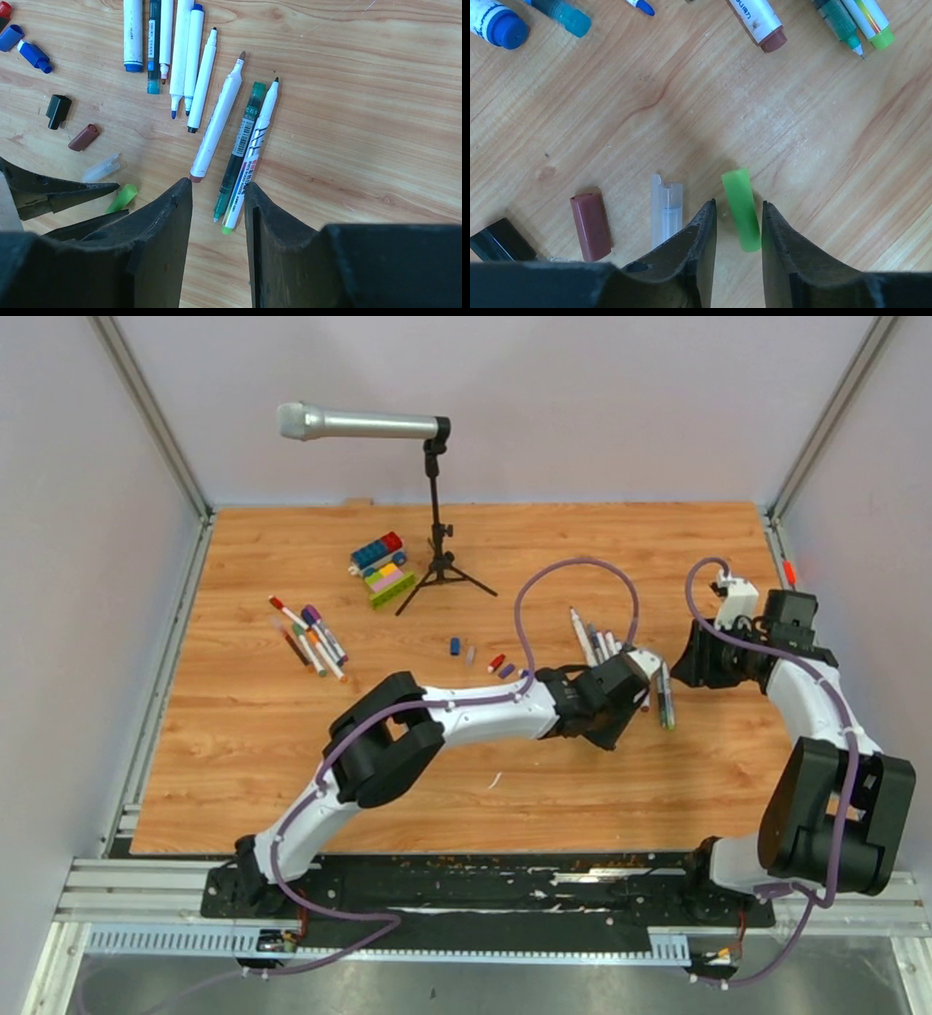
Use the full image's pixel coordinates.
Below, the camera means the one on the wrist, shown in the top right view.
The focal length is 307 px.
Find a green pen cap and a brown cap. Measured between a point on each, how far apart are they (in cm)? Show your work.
Green pen cap: pixel (743, 212), depth ≈ 14.8 cm
Brown cap: pixel (590, 226), depth ≈ 13.9 cm
Gap across the image ≈ 7.0 cm
Depth gap = 14.8 - 13.9 = 0.9 cm
Total distance = √(gap across the image² + depth gap²) = √(7.0² + 0.9²) = 7.1 cm
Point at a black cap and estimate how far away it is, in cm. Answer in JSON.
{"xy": [500, 241], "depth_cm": 13.2}
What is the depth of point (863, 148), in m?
0.157
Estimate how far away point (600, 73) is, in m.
0.133
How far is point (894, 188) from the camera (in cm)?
16.4
